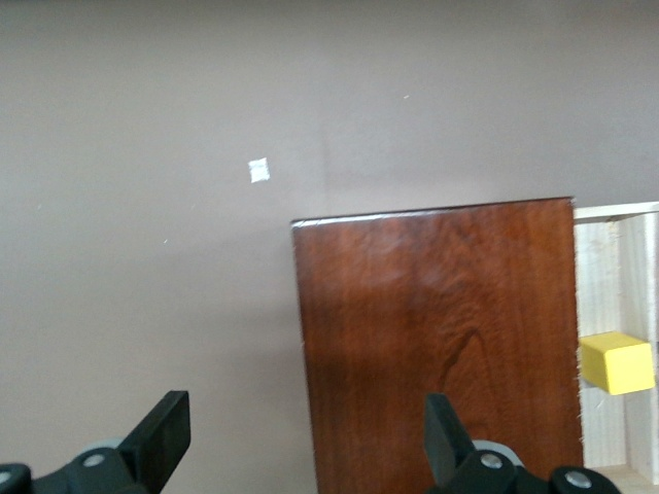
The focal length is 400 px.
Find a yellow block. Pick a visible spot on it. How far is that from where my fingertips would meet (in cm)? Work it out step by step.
Where the fingertips would meet: pixel (307, 402), depth ≈ 16.4 cm
Yellow block: pixel (616, 360), depth ≈ 40.9 cm
Forward = object depth − fingertip depth = 40.9 − 16.4 = 24.5 cm
Right of the fingertips ≈ 30.4 cm
Down from the fingertips ≈ 5.1 cm
Total distance = √(forward² + right² + down²) = √(24.5² + 30.4² + 5.1²) = 39.4 cm
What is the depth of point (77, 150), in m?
0.557
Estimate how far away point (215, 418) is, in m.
0.586
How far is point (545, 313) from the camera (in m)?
0.365
